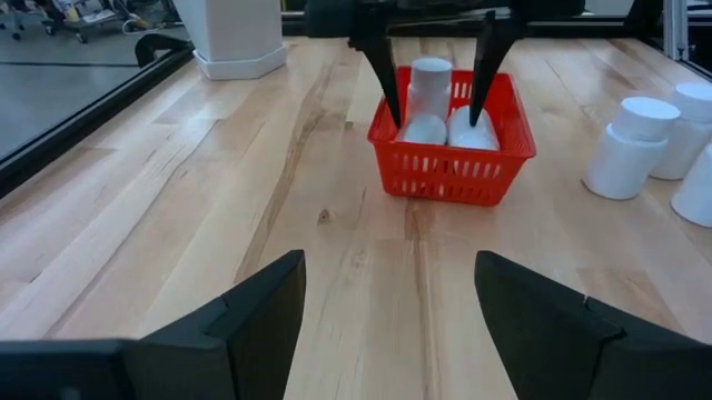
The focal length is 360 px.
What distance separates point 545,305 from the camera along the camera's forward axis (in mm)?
72

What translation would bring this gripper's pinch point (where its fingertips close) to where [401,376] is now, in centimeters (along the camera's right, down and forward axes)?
(1.1, 6.9, 7.4)

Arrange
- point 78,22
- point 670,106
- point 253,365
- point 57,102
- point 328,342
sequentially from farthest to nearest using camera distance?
point 78,22 → point 57,102 → point 670,106 → point 328,342 → point 253,365

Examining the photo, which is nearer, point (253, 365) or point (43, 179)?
point (253, 365)

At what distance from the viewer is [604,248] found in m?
0.245

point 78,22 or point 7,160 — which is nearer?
point 7,160

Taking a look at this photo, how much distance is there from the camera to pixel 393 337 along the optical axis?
0.655 feet

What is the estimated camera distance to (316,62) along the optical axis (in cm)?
53.6

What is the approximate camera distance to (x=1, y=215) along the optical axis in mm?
289

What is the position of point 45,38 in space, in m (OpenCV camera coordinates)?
(-2.940, -1.544, 3.340)

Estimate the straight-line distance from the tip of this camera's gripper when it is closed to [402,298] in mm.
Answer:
117

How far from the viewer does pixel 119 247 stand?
0.258 m

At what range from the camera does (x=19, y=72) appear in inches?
107.96

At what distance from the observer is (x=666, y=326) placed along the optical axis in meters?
0.199

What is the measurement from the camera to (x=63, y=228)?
0.903 feet

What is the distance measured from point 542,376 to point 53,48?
4.354 meters

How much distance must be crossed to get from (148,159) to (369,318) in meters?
0.275

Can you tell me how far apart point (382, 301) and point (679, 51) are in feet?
1.995

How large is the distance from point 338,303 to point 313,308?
0.015 m

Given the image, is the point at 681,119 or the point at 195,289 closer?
the point at 195,289

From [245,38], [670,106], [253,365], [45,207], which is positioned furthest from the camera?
[245,38]

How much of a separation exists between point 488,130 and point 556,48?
0.391m

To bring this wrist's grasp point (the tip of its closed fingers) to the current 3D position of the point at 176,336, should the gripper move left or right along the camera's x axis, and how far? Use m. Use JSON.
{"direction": "left", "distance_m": 0.040}

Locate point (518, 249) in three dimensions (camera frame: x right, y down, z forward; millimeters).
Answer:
(110, 32, 247)

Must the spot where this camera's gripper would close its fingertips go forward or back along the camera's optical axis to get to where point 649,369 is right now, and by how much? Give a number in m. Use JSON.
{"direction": "back", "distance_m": 0.059}

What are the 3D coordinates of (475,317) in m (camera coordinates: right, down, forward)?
(0.067, 0.066, 0.208)

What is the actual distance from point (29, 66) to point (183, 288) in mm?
3820
